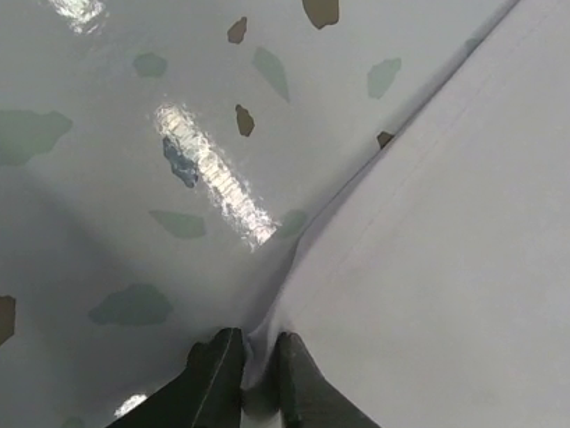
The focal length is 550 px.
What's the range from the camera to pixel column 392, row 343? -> I'd estimate 6.8 inches.
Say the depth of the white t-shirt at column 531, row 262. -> Maybe 7.6 inches.
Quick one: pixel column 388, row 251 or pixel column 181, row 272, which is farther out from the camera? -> It's pixel column 388, row 251.
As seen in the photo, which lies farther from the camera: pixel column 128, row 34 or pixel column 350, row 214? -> Pixel column 350, row 214 is more distant.
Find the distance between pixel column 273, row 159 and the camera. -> It's 5.7 inches away.
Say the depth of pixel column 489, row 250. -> Roughly 7.2 inches from the viewpoint.
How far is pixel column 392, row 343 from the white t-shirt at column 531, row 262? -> The distance is about 2.5 inches.
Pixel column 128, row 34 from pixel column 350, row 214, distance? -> Looks like 2.9 inches.
